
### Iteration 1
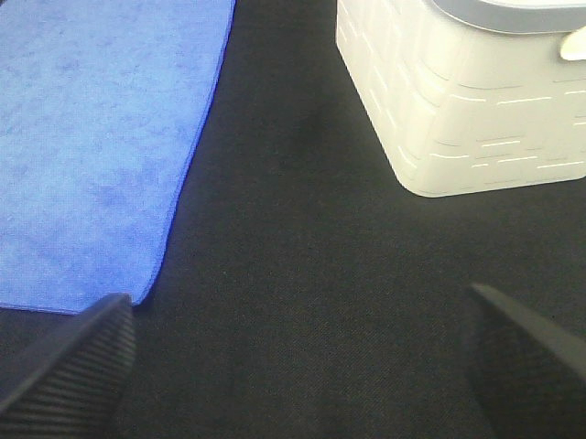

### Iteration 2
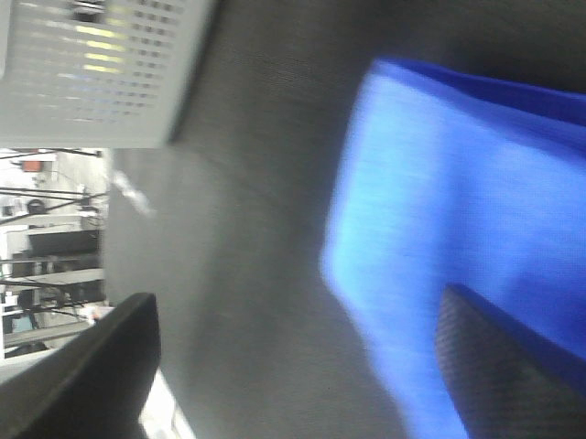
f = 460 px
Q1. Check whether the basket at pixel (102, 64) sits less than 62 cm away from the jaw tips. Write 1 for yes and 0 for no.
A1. 1

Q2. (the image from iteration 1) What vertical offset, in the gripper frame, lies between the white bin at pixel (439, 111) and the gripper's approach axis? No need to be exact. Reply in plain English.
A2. Around 1 cm up, I think.

